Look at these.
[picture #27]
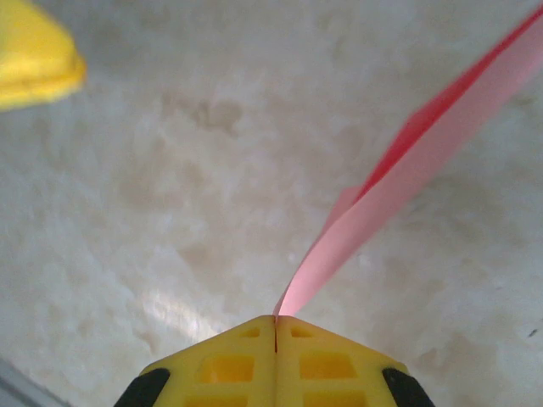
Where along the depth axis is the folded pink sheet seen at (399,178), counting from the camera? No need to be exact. 240 mm
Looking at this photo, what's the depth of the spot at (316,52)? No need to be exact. 259 mm
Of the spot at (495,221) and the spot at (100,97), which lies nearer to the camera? the spot at (495,221)
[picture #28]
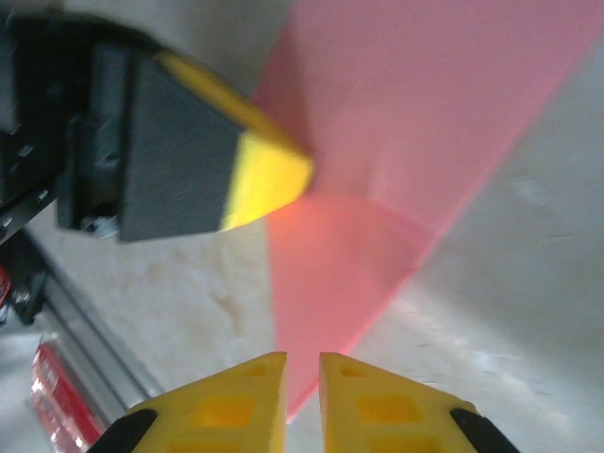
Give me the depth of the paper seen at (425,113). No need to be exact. 120 mm
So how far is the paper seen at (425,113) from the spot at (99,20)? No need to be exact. 103 mm
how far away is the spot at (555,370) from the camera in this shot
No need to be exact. 109 mm
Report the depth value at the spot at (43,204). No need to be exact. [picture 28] 119 mm
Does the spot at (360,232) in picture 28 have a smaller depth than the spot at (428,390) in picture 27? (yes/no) yes
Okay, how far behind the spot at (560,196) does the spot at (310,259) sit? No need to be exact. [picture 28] 50 mm
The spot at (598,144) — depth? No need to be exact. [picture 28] 97 mm
